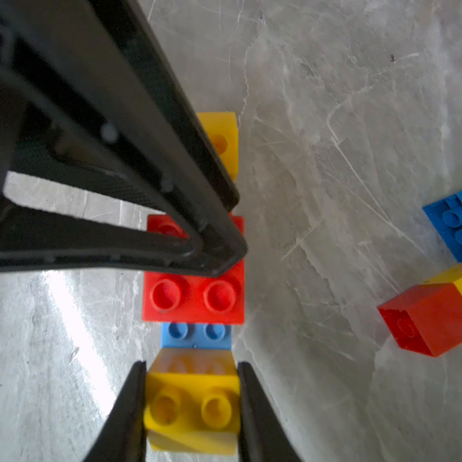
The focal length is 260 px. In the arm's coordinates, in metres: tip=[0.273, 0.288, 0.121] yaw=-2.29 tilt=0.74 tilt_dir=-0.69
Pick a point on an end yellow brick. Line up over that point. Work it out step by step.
End yellow brick: pixel (190, 403)
Spot straight below the gripper: (194, 378)
Gap right in the picture ≈ -0.002 m
Gap up in the picture ≈ -0.003 m
Picture right, in the arm's axes = (cos(yaw), sin(yaw)) = (cos(-2.29), sin(-2.29)) = (-0.659, -0.752)
Picture up, in the arm's axes = (-sin(yaw), cos(yaw)) = (0.752, -0.659)
Move = gap right × picture right + gap up × picture up = -0.002 × (-0.659, -0.752) + (-0.003) × (0.752, -0.659) = (-0.001, 0.003) m
New position = tip + move = (0.273, 0.288) + (-0.001, 0.003) = (0.272, 0.291) m
Distance to move = √((-0.001)² + 0.003²) = 0.003 m
Lined up already (within 0.02 m)? 0.003 < 0.02, so yes
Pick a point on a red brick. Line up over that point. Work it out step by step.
Red brick: pixel (193, 298)
Spot straight below the gripper: (194, 378)
Gap right in the picture ≈ -0.001 m
Gap up in the picture ≈ 0.026 m
Picture right, in the arm's axes = (cos(yaw), sin(yaw)) = (cos(-2.29), sin(-2.29)) = (-0.659, -0.752)
Picture up, in the arm's axes = (-sin(yaw), cos(yaw)) = (0.752, -0.659)
Move = gap right × picture right + gap up × picture up = -0.001 × (-0.659, -0.752) + 0.026 × (0.752, -0.659) = (0.020, -0.016) m
New position = tip + move = (0.273, 0.288) + (0.020, -0.016) = (0.293, 0.272) m
Distance to move = √(0.020² + (-0.016)²) = 0.026 m
Lined up already (within 0.02 m)? 0.026 ≥ 0.02, so no
